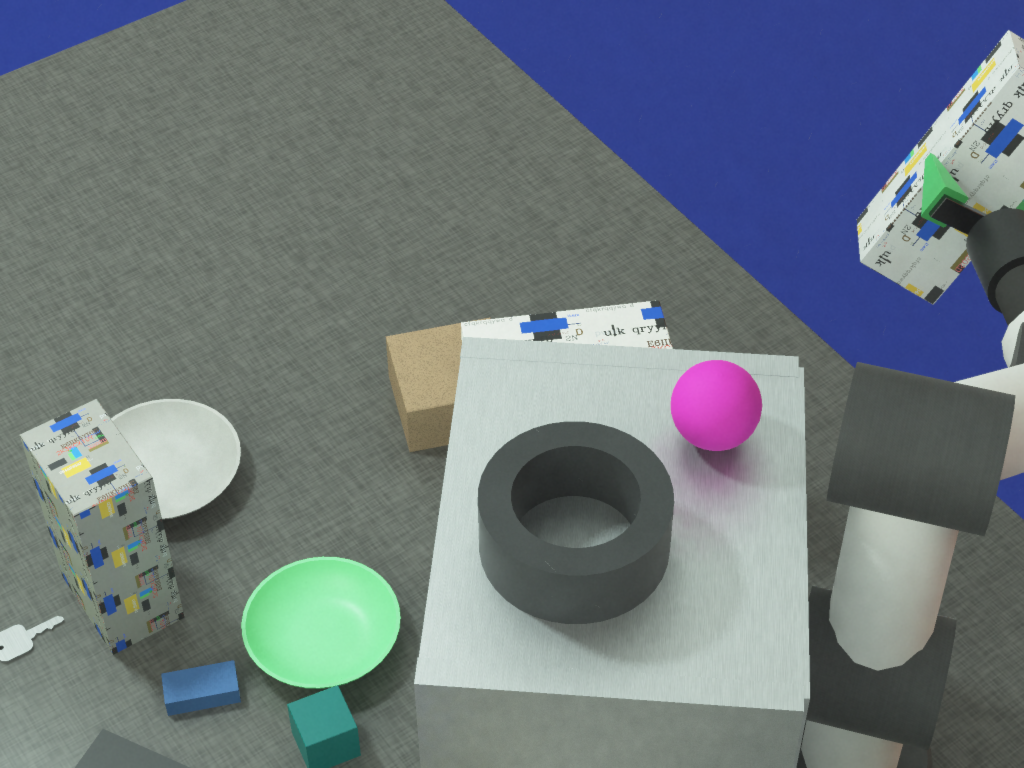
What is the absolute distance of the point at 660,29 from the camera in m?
3.34

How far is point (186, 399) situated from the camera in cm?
166.6

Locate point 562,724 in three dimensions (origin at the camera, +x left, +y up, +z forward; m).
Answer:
(-0.029, -0.197, 1.125)

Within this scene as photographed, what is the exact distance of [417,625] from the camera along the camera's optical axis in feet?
4.95

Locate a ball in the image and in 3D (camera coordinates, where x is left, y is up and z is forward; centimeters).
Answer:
[716,405], at (-12.4, -1.3, 117.9)

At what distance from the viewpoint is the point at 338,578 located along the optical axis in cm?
152.2

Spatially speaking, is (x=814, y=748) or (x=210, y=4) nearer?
(x=814, y=748)

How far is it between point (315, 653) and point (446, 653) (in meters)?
0.39

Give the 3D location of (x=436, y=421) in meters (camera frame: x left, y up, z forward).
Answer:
(0.062, -0.031, 1.604)

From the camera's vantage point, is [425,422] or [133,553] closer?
[133,553]

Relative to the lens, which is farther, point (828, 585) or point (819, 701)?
point (828, 585)

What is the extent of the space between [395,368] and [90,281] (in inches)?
12.94

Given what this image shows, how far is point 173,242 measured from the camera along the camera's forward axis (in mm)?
1795

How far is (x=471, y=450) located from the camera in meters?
1.22

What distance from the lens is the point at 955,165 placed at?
1519mm

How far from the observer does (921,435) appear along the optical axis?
1.16 metres

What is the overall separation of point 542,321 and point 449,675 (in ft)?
1.32

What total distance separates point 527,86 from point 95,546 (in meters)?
0.75
